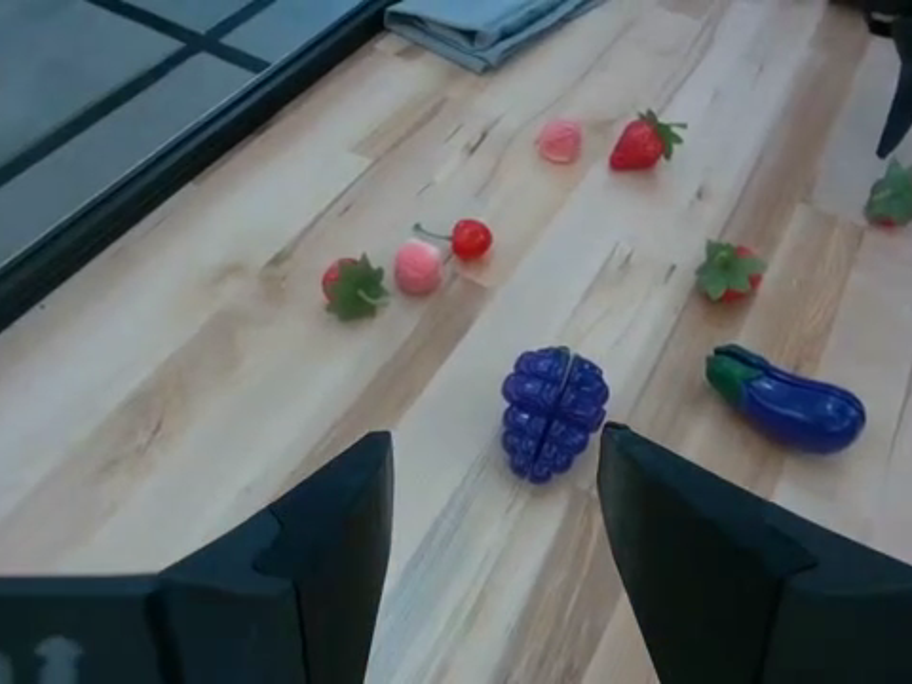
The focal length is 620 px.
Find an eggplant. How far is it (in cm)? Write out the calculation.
Pixel: (802, 411)
Edge pixels: (768, 435), (792, 375)
Size in pixels = √((792 - 768)² + (435 - 375)²) = 65 px
Actual size ≈ 3.2 cm
Distance = focal length · actual size / size in pixels = 620 · 3.2 / 65 = 30.5 cm
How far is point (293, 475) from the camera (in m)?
0.303
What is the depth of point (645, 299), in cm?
36.4
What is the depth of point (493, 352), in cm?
34.4
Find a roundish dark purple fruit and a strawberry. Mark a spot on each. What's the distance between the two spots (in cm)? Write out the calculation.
Roundish dark purple fruit: pixel (553, 388), depth ≈ 28.0 cm
Strawberry: pixel (646, 141), depth ≈ 40.8 cm
Difference in the image plane ≈ 17.8 cm
Depth difference = 40.8 - 28.0 = 12.8 cm
Distance = √(difference in the image plane² + depth difference²) = √(17.8² + 12.8²) = 21.9 cm
